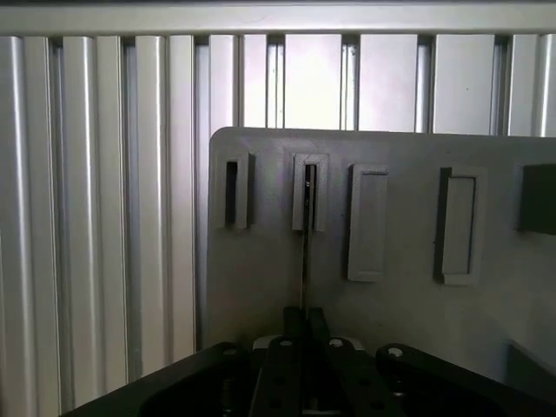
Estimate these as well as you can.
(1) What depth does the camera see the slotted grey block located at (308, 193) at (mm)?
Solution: The slotted grey block located at (308, 193) sits about 158 millimetres away.
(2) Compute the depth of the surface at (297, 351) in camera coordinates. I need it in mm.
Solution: The camera is 105 millimetres from the surface at (297, 351).
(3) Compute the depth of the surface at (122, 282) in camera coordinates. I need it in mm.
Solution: The depth is 190 millimetres.
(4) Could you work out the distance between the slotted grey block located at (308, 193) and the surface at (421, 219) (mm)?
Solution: About 63 millimetres.
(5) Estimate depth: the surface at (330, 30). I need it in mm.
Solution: Maybe 179 millimetres.
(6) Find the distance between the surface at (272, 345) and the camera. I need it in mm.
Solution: 109 millimetres.
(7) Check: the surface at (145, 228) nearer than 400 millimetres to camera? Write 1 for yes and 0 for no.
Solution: 1
